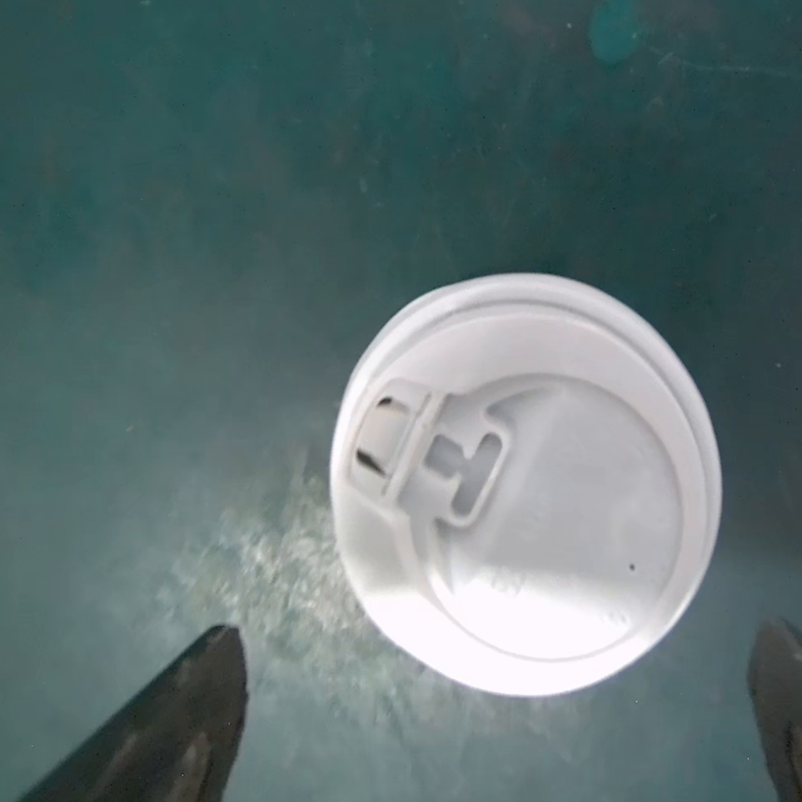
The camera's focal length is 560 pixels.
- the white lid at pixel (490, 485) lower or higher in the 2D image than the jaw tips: higher
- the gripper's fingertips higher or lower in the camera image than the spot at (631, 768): higher
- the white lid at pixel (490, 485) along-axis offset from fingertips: 3 cm
